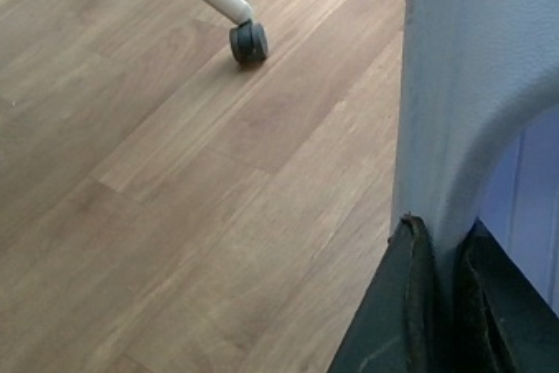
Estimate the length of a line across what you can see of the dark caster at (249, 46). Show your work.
Real size ≈ 5.8 cm
Edges: (245, 22), (253, 63)
Apparent size = √((253 − 245)² + (63 − 22)²) = 42 px
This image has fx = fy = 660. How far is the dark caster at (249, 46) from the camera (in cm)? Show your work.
Distance from the camera = focal length × real size ÷ apparent size = 660 × 5.8 ÷ 42 = 91.1 cm
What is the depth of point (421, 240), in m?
0.086
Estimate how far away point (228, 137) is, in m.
0.838
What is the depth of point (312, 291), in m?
0.648
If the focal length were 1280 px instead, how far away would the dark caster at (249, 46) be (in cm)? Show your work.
Distance from the camera = focal length × real size ÷ apparent size = 1280 × 5.8 ÷ 42 = 176.8 cm
